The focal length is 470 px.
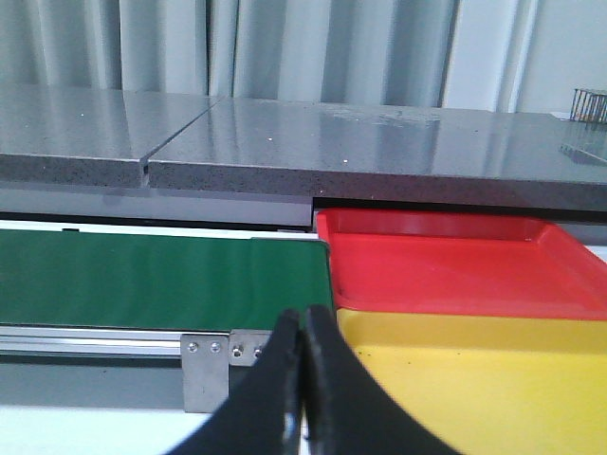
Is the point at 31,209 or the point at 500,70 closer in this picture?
the point at 31,209

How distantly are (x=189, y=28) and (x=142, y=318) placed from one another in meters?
0.961

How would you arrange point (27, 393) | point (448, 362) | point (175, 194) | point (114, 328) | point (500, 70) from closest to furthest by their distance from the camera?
point (114, 328) < point (27, 393) < point (448, 362) < point (175, 194) < point (500, 70)

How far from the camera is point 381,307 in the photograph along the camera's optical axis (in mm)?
425

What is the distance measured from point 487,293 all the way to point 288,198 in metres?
0.275

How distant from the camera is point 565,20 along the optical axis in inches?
43.54

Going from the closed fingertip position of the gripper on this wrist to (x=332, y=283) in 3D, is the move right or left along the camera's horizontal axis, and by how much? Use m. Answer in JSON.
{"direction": "right", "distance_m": 0.024}

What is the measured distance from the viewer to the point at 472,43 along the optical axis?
113.6 cm

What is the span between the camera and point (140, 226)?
2.153 feet

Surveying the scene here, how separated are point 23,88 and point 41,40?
0.507 feet

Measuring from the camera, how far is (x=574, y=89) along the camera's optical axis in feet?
3.814

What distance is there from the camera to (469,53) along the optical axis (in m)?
1.146

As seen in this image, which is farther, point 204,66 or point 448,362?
point 204,66

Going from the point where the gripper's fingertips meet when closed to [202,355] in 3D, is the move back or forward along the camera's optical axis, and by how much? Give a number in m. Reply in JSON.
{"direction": "forward", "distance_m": 0.210}

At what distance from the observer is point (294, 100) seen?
47.94 inches

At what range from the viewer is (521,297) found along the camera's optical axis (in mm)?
514

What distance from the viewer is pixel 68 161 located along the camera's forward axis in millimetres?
604

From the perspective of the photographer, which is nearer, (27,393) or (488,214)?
(27,393)

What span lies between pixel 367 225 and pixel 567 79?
32.91 inches

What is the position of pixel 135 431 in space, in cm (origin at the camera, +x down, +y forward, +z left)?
(15.1, 33.0, 11.6)

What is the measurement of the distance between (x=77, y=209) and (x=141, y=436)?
40.8cm

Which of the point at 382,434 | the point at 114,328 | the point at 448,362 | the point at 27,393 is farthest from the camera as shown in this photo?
the point at 448,362

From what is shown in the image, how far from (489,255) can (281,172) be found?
0.290m

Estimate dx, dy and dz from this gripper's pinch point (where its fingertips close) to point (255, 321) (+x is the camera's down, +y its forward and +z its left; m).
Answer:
(0.044, 0.220, 0.035)

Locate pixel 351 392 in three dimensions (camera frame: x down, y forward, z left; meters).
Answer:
(0.028, 0.076, -0.008)

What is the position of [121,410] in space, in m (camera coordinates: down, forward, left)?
(0.143, 0.346, 0.131)

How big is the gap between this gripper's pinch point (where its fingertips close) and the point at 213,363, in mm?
233
